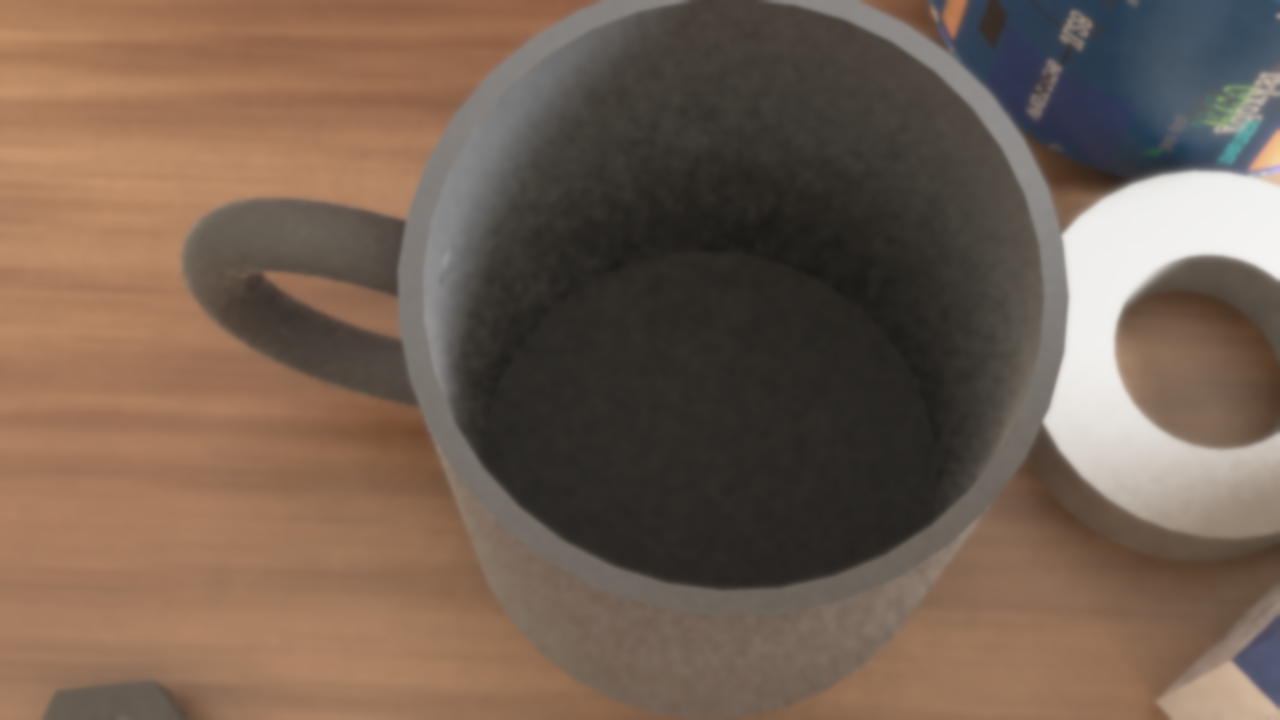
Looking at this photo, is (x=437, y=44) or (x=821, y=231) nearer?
(x=821, y=231)

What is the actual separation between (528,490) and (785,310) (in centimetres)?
5.2

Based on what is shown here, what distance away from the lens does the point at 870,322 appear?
357 mm

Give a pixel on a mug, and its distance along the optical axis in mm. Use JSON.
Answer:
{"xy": [696, 333], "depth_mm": 357}

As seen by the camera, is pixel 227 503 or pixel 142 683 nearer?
pixel 142 683

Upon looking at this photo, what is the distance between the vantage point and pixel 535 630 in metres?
0.322

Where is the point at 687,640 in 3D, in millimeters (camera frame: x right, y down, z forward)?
(6, 35, 267)

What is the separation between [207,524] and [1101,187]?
0.523 feet

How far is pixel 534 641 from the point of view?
338mm

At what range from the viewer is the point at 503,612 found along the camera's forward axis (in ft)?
1.142

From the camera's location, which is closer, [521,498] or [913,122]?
[913,122]

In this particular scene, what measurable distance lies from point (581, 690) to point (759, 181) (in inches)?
3.37

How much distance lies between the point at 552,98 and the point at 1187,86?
104mm

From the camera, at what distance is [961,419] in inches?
12.72

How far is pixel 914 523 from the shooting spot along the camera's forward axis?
0.348 meters

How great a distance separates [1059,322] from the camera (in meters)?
0.256

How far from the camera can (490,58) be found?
37.5 cm

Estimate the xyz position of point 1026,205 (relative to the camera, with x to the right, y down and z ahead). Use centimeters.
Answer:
(4.6, -1.9, 26.1)
